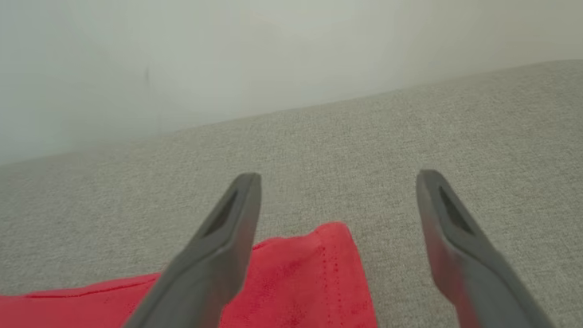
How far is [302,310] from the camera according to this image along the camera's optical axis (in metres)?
0.159

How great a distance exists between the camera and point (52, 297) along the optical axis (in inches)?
7.96

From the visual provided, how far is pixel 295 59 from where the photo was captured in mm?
458

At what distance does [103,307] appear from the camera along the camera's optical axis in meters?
0.189

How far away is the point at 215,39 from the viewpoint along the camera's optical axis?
449 millimetres

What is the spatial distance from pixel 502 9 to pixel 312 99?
24.3 cm

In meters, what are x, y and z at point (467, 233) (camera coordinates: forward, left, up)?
(0.082, -0.039, -0.015)

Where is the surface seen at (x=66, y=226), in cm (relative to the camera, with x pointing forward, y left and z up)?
(25.5, 13.3, -3.8)

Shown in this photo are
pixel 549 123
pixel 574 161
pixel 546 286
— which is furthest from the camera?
pixel 549 123

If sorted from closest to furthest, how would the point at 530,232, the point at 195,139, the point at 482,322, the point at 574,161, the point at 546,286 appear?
the point at 482,322
the point at 546,286
the point at 530,232
the point at 574,161
the point at 195,139

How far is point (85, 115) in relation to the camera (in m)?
0.506

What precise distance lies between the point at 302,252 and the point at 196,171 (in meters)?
0.125

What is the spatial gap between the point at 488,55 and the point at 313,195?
0.346 metres

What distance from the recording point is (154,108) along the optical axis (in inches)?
19.62

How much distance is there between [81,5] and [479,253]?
474 millimetres

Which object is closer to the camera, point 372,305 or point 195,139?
point 372,305

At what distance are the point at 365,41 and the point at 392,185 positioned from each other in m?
0.273

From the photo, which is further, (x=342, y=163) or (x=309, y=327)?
(x=342, y=163)

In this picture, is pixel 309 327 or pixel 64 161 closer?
pixel 309 327

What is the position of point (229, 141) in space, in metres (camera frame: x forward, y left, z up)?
(0.305, 0.045, 0.017)

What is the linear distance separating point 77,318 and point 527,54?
1.640 feet

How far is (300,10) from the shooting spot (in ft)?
1.402

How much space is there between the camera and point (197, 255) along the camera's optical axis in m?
0.085
